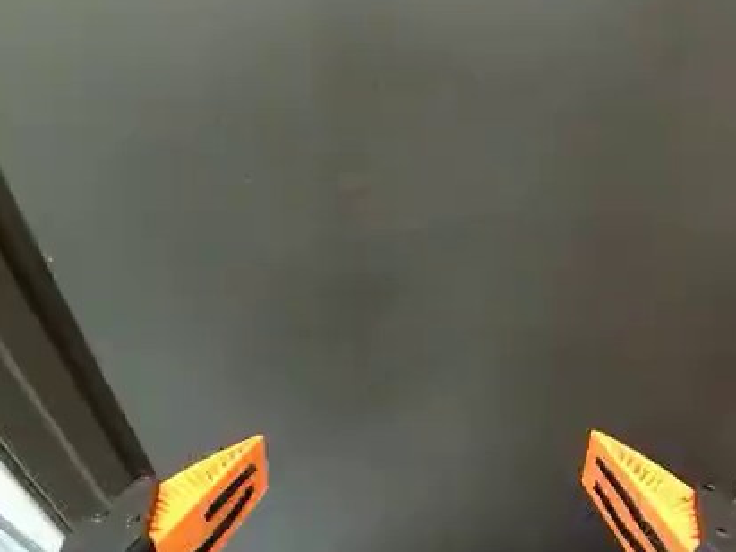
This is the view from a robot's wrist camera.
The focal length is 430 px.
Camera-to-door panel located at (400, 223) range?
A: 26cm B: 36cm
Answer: B
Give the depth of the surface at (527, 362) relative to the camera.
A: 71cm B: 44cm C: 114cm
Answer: B
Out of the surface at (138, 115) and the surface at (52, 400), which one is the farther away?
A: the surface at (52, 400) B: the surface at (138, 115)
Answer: A
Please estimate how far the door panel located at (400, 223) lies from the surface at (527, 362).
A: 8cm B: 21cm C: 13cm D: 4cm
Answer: B
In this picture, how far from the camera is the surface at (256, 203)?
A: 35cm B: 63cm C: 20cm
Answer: A
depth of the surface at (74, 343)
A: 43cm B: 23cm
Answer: A
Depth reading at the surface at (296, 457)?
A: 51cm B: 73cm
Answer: A
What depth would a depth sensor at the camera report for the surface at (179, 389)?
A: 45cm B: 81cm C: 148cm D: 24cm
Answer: A
